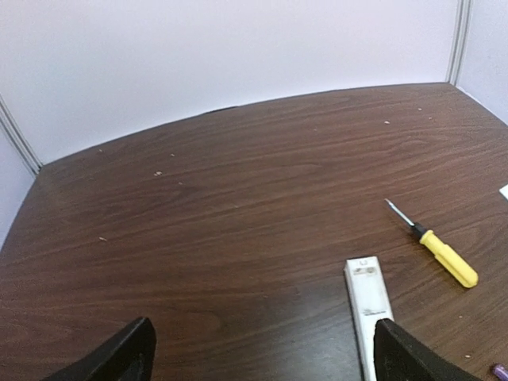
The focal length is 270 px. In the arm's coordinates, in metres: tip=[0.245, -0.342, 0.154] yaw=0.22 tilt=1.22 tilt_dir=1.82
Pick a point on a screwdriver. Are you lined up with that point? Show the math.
Screwdriver: pixel (445, 254)
Going straight down, the gripper lands at: (279, 378)
Offset right in the picture ≈ 0.186 m
Offset up in the picture ≈ 0.098 m
Picture right, in the arm's axes = (cos(yaw), sin(yaw)) = (cos(0.22), sin(0.22)) = (0.976, 0.218)
Picture up, in the arm's axes = (-sin(yaw), cos(yaw)) = (-0.218, 0.976)
Move = offset right × picture right + offset up × picture up = 0.186 × (0.976, 0.218) + 0.098 × (-0.218, 0.976) = (0.160, 0.136) m
Target = tip + move = (0.245, -0.342) + (0.160, 0.136) = (0.405, -0.206) m
Length of the move = √(0.160² + 0.136²) = 0.210 m
Lined up (within 0.02 m)? 0.210 ≥ 0.02, so no
